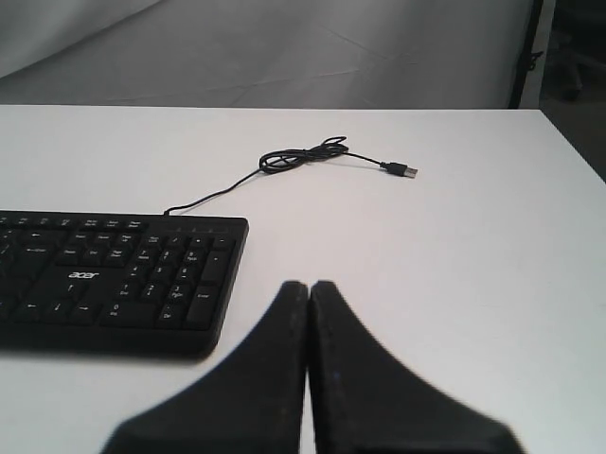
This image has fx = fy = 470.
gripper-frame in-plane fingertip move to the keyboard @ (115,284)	Left 133 mm, down 94 mm.
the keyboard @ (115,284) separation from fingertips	255 mm.
